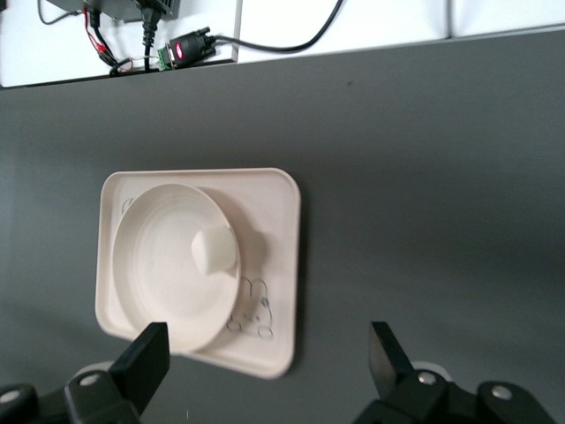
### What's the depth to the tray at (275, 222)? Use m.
0.375 meters

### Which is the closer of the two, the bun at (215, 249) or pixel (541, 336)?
pixel (541, 336)

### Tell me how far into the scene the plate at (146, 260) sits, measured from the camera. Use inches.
18.0 inches

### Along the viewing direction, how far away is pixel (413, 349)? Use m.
0.312 meters

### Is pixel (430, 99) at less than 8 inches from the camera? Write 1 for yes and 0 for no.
0

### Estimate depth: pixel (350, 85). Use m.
0.350 meters

